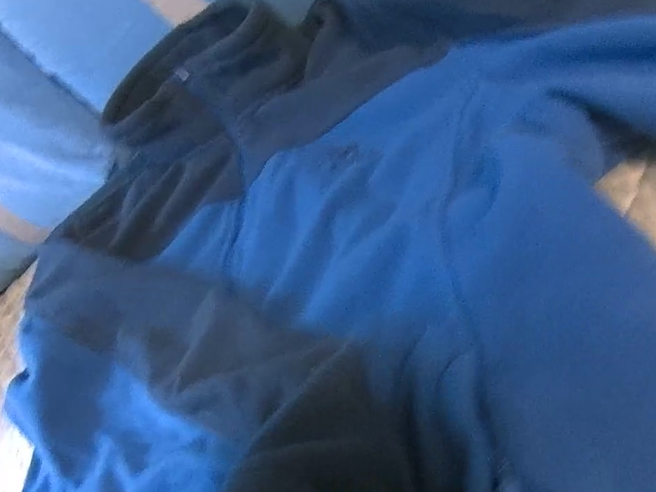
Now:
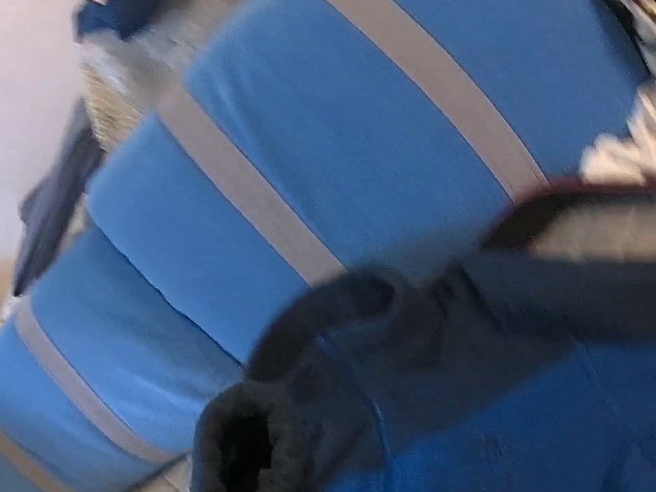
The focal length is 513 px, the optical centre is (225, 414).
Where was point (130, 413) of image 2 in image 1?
[2, 186]
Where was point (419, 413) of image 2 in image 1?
[277, 133]
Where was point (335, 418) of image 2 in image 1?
[192, 154]
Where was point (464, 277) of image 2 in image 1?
[334, 2]
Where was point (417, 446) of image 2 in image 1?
[271, 166]
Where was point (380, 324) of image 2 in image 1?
[234, 42]
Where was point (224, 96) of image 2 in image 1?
out of view
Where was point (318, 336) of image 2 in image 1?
[176, 69]
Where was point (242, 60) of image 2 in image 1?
out of view
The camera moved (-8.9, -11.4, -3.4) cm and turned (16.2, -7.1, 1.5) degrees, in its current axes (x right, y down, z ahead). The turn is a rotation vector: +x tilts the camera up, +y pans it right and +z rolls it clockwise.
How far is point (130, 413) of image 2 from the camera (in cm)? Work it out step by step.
Same point in image 1: (2, 186)
Lens distortion: too large to triangulate
Depth ~ 70.9 cm
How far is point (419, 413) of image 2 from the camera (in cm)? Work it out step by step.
Same point in image 1: (277, 133)
Lens distortion: too large to triangulate
Depth ~ 43.3 cm
